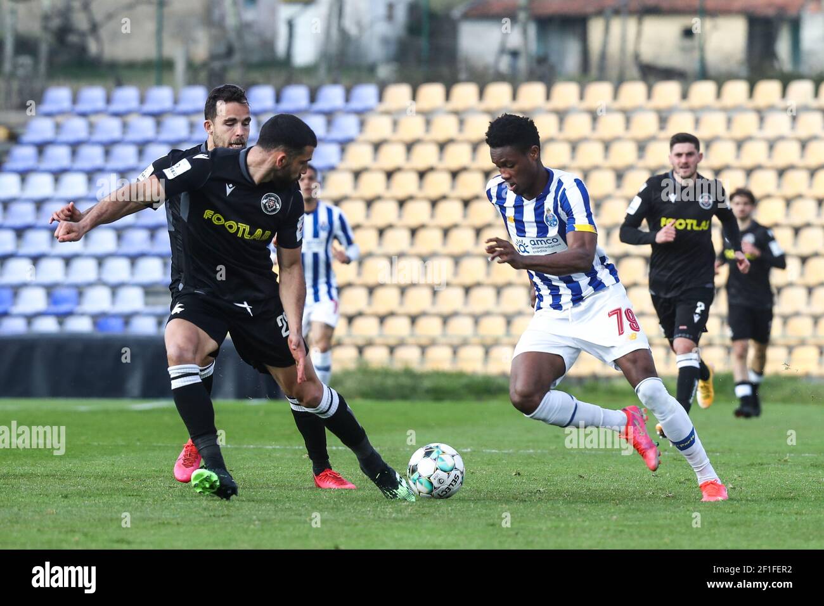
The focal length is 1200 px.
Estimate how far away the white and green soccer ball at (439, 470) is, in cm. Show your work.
Edges: (406, 470), (465, 470)
True span ≈ 31.0 cm
Span in the image = 465 - 406 = 59 px
Distance from the camera = focal length · true span / span in the image = 1200 · 31.0 / 59 = 630.5 cm
